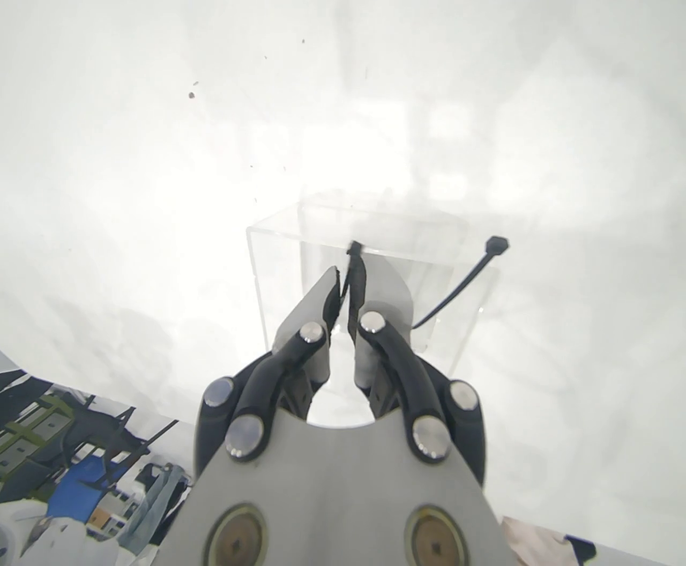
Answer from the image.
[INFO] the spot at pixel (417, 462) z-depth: 55 millimeters
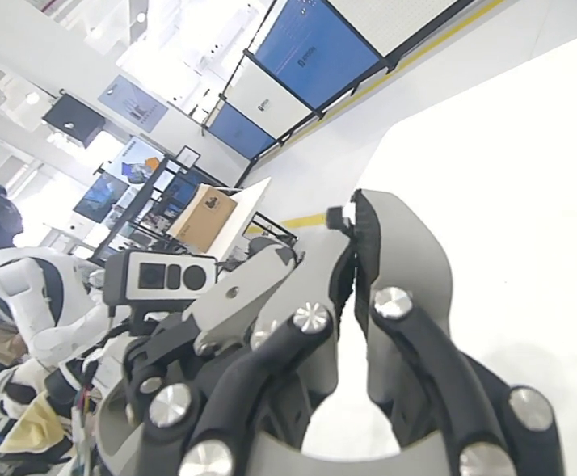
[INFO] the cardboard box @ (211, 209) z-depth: 1918 millimeters
